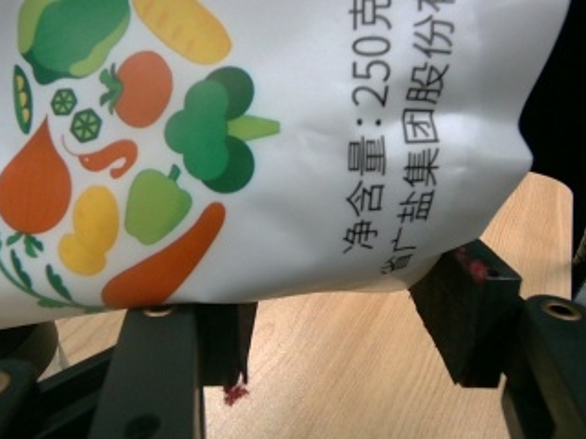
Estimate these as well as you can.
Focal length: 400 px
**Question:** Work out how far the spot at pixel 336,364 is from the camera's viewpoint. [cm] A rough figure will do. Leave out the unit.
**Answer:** 18

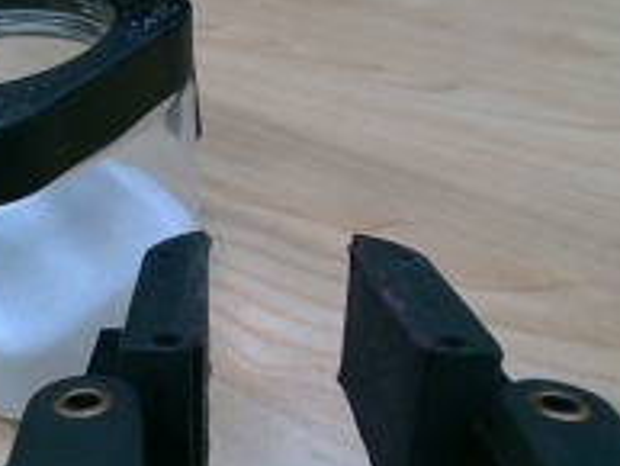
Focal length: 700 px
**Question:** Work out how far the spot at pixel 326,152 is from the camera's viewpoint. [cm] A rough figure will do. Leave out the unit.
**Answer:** 26

